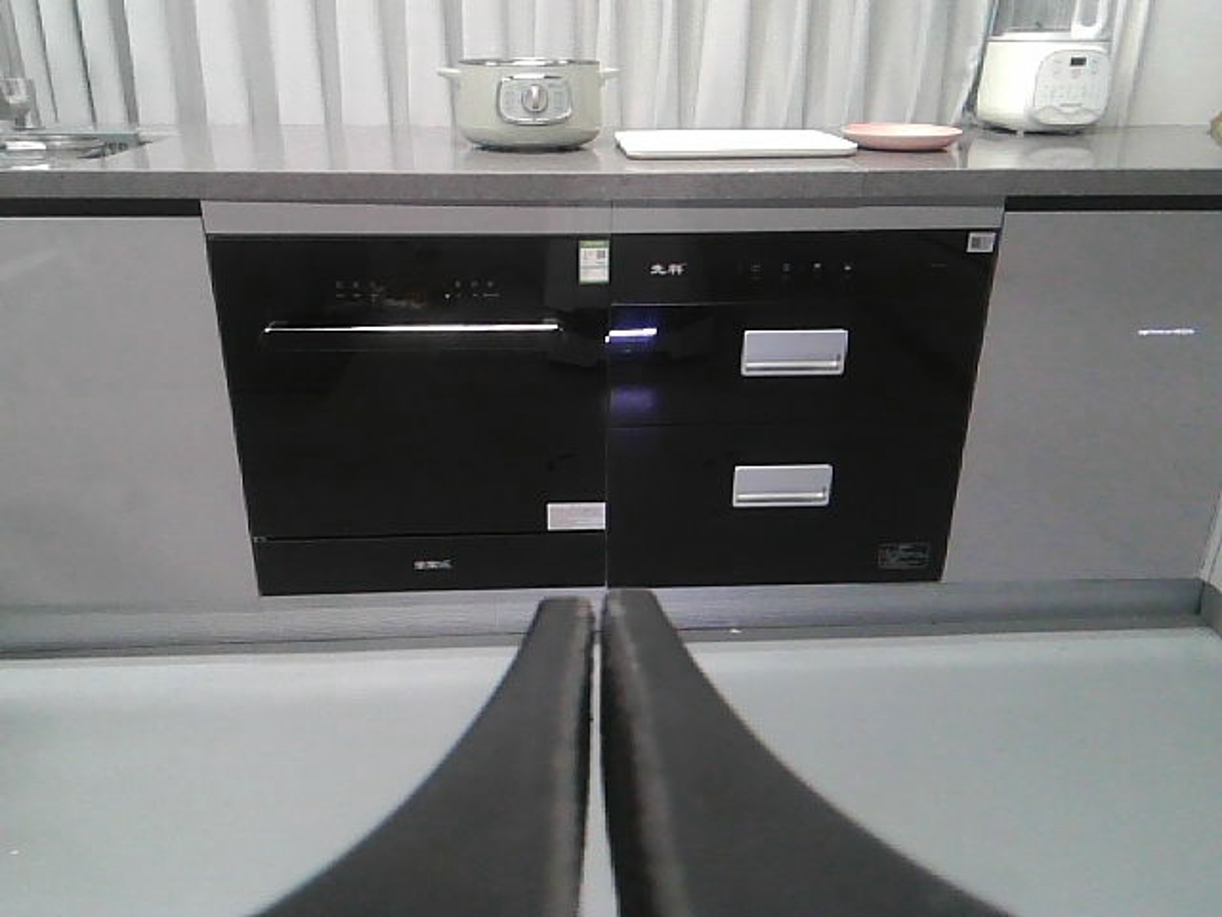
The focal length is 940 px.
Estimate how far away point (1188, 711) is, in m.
1.505
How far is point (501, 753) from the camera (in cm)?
8.0
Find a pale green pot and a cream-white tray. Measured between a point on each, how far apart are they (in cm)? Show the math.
Pale green pot: at (527, 102), depth ≈ 149.7 cm
Cream-white tray: at (734, 142), depth ≈ 162.5 cm
Difference across the image ≈ 34.6 cm
Depth difference = 162.5 - 149.7 = 12.8 cm
Distance = sqrt(difference across the image^2 + depth difference^2) = sqrt(34.6^2 + 12.8^2) = 36.9 cm
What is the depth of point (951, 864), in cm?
122.8
